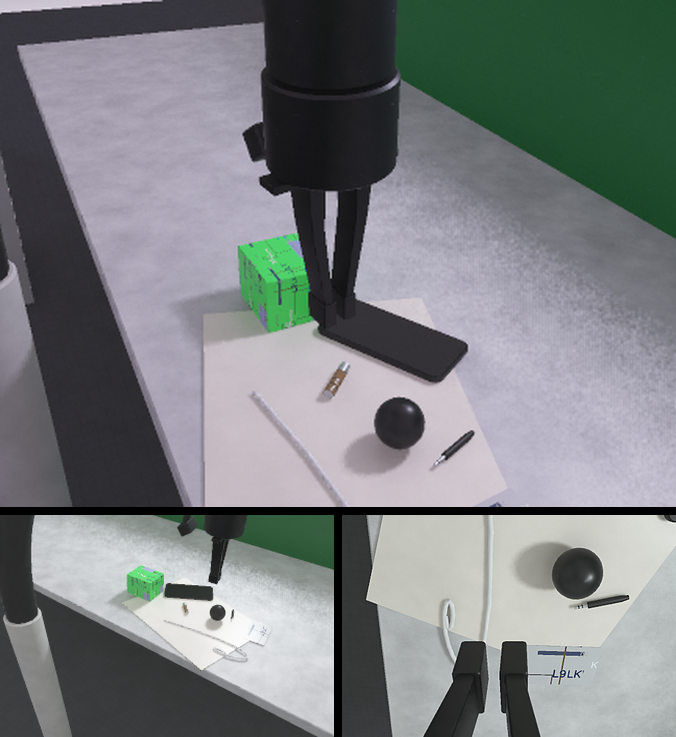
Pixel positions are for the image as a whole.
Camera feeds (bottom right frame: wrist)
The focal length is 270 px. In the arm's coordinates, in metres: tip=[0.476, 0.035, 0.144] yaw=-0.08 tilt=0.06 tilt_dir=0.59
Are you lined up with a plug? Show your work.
Plug: at (603, 601)
Going straight down, the gripper lands at: (499, 561)
Gap right in the picture ≈ 0.099 m
Gap up in the picture ≈ -0.038 m
Picture right, in the arm's axes = (cos(yaw), sin(yaw)) = (cos(-0.08), sin(-0.08)) = (0.997, -0.080)
Picture up, in the arm's axes = (-sin(yaw), cos(yaw)) = (0.080, 0.997)
Move = gap right × picture right + gap up × picture up = 0.099 × (0.997, -0.080) + (-0.038) × (0.080, 0.997) = (0.096, -0.046) m
Target = tip + move = (0.476, 0.035) + (0.096, -0.046) = (0.572, -0.011) m
Distance to move = √(0.096² + (-0.046)²) = 0.106 m
Lined up (within 0.02 m)? 0.106 ≥ 0.02, so no
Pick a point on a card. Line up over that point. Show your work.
Card: at (561, 664)
Going straight down, the gripper lands at: (499, 561)
Gap right in the picture ≈ 0.066 m
Gap up in the picture ≈ -0.116 m
Picture right, in the arm's axes = (cos(yaw), sin(yaw)) = (cos(-0.08), sin(-0.08)) = (0.997, -0.080)
Picture up, in the arm's axes = (-sin(yaw), cos(yaw)) = (0.080, 0.997)
Move = gap right × picture right + gap up × picture up = 0.066 × (0.997, -0.080) + (-0.116) × (0.080, 0.997) = (0.057, -0.121) m
Target = tip + move = (0.476, 0.035) + (0.057, -0.121) = (0.533, -0.086) m
Distance to move = √(0.057² + (-0.121)²) = 0.134 m
Lined up to begin with (within 0.02 m)? 0.134 ≥ 0.02, so no
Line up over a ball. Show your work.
Ball: at (577, 573)
Going straight down, the gripper lands at: (499, 561)
Gap right in the picture ≈ 0.062 m
Gap up in the picture ≈ 0.002 m
Picture right, in the arm's axes = (cos(yaw), sin(yaw)) = (cos(-0.08), sin(-0.08)) = (0.997, -0.080)
Picture up, in the arm's axes = (-sin(yaw), cos(yaw)) = (0.080, 0.997)
Move = gap right × picture right + gap up × picture up = 0.062 × (0.997, -0.080) + 0.002 × (0.080, 0.997) = (0.062, -0.003) m
Target = tip + move = (0.476, 0.035) + (0.062, -0.003) = (0.538, 0.032) m
Distance to move = √(0.062² + (-0.003)²) = 0.062 m
Lined up to begin with (within 0.02 m)? 0.062 ≥ 0.02, so no
